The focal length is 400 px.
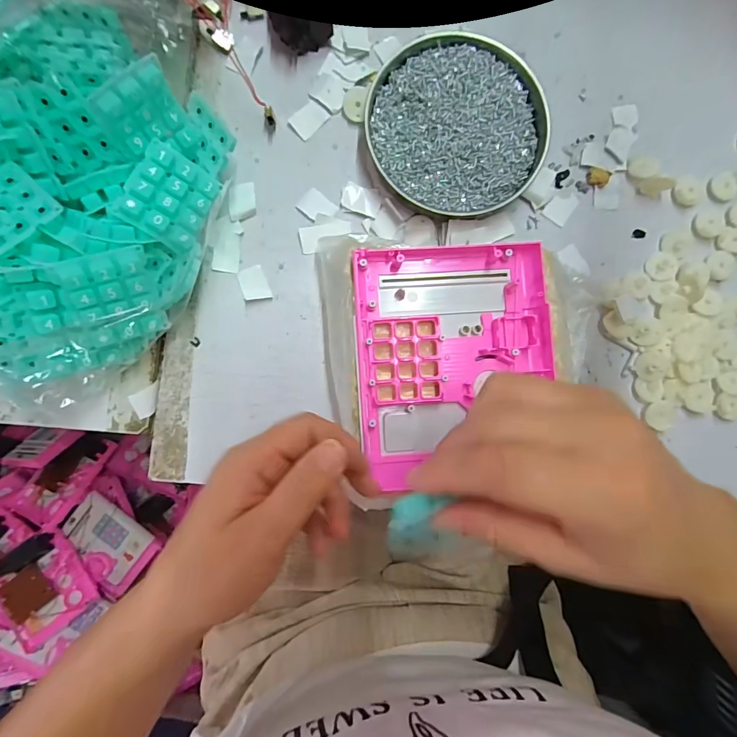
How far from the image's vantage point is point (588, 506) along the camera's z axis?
14.5cm

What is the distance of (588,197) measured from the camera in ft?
1.072

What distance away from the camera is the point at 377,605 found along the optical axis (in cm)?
35.7

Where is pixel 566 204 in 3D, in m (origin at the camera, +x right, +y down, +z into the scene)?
(0.160, -0.133, 0.326)

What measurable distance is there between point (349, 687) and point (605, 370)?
0.949 ft

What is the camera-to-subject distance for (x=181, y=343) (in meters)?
0.306

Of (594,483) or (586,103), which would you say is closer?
(594,483)

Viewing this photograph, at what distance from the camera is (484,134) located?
301 millimetres

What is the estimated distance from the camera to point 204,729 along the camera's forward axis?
35.9cm

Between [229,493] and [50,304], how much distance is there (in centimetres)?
15.8

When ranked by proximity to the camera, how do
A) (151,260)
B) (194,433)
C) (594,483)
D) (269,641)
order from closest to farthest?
(594,483)
(151,260)
(194,433)
(269,641)

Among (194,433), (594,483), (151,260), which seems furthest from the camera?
(194,433)

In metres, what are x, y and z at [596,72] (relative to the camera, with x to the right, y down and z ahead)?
(0.189, -0.246, 0.333)

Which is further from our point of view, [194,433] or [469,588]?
[469,588]

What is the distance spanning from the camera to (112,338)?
0.252 m

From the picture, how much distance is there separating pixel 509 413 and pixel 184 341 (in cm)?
24.6

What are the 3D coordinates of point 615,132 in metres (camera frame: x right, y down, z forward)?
(0.203, -0.194, 0.330)

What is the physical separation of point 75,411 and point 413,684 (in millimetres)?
281

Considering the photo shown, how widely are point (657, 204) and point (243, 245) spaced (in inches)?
13.32

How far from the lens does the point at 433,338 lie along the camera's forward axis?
11.11 inches

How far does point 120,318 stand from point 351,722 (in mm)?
263

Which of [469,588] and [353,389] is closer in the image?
[353,389]

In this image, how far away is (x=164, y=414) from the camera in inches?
11.91
